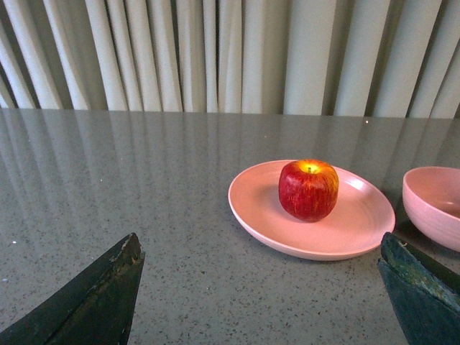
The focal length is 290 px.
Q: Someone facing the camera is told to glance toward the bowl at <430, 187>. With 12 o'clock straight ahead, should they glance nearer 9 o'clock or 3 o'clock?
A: 9 o'clock
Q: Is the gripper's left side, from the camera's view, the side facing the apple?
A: no
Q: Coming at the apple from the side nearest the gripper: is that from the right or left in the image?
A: left
